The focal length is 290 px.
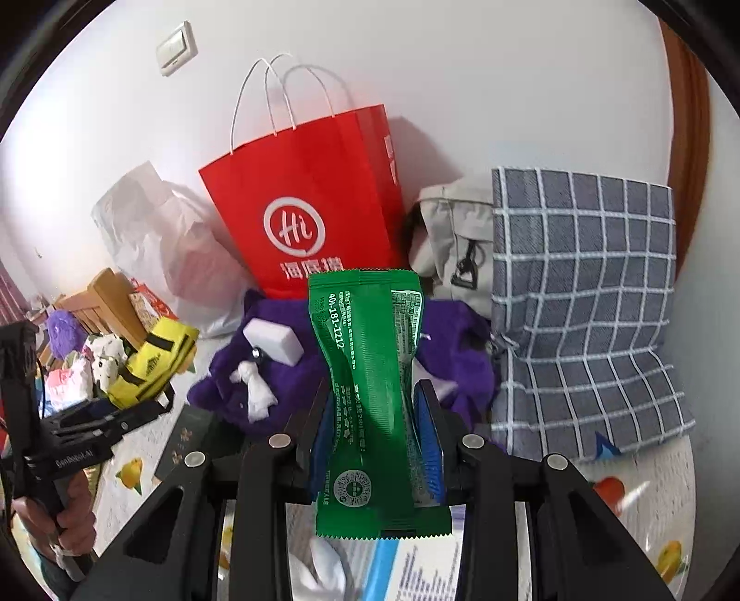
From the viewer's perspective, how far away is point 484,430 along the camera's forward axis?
25.7cm

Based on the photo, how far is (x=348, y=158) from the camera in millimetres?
262

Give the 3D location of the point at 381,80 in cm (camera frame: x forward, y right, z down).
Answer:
(28.2, 0.8, -30.9)

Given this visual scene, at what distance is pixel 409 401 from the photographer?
107mm

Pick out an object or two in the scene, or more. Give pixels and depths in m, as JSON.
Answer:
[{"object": "green packet", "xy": [370, 369], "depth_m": 0.108}]

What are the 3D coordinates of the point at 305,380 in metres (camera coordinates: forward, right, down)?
(0.359, -0.093, 0.086)

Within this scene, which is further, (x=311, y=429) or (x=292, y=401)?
(x=292, y=401)

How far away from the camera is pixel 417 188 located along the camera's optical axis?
387 mm

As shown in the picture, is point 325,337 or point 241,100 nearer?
point 325,337

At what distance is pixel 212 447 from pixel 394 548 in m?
0.220

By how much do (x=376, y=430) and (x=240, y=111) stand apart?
0.478 meters

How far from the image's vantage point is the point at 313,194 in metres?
0.297

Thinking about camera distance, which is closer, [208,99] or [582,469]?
[582,469]

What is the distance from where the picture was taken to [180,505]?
4.4cm

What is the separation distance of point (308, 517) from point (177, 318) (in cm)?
36.4

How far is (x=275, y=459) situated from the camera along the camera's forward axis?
2.60 inches

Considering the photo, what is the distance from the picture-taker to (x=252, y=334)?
373 millimetres

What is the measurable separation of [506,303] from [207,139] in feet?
1.712
